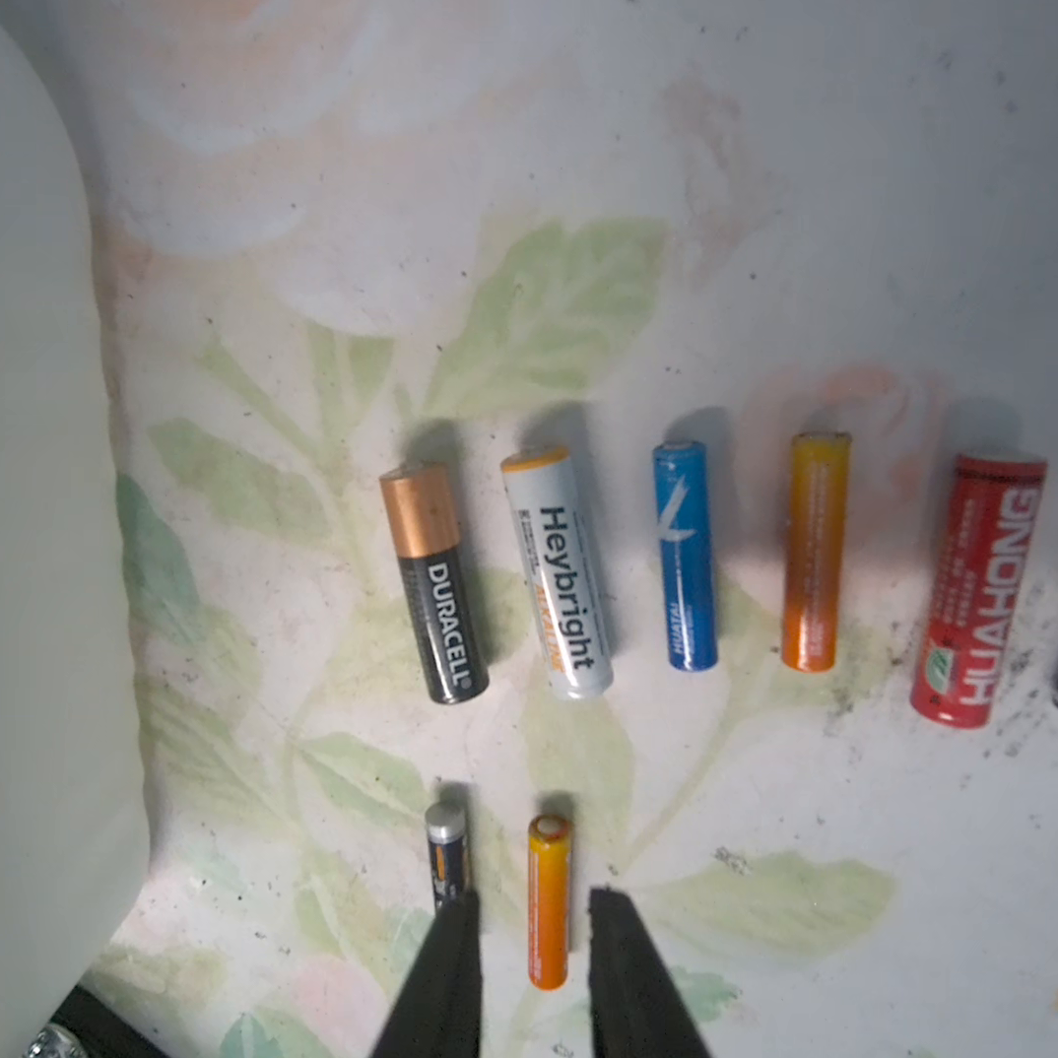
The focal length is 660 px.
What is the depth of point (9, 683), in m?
0.13
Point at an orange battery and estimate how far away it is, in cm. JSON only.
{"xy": [547, 913], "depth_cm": 16.2}
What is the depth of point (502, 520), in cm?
14.4
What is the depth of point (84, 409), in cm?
14.0
